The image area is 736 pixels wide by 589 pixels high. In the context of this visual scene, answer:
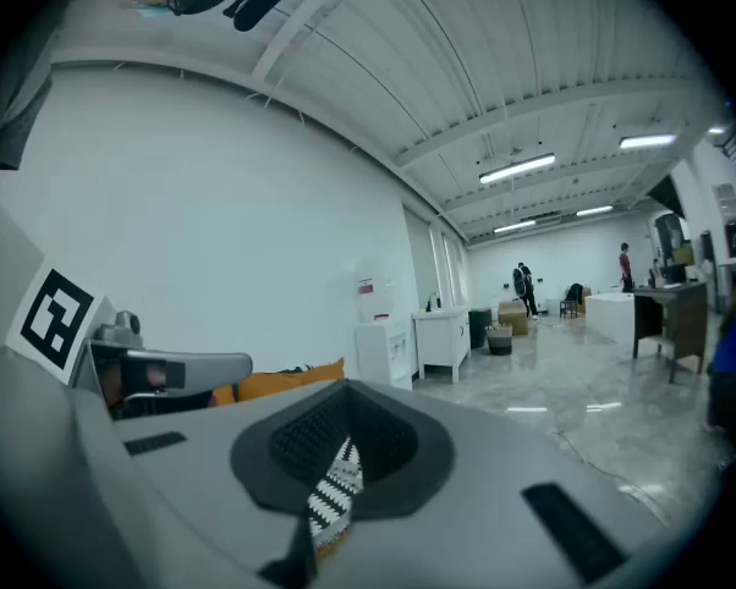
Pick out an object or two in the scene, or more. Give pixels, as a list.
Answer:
- blanket (334, 497)

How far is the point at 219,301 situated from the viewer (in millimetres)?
756

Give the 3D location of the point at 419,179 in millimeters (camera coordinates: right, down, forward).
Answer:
(773, -1690, 2428)

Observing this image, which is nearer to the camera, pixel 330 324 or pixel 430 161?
pixel 330 324

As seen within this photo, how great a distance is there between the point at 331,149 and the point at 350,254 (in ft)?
3.411

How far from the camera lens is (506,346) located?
6.862ft

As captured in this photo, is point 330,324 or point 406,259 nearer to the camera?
point 330,324

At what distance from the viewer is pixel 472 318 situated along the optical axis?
2.497 m

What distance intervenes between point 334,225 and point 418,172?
1.778 metres

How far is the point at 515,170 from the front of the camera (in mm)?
1706

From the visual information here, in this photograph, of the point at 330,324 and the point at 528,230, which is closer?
the point at 330,324

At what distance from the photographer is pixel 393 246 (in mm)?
1921

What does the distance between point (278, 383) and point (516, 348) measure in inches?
113.38

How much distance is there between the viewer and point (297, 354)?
1.031m

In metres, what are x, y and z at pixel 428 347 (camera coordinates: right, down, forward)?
(0.655, 0.576, 1.938)

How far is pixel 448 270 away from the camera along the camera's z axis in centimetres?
334.4

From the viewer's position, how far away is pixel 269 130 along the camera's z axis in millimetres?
988

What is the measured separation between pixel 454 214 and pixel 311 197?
321.6 centimetres
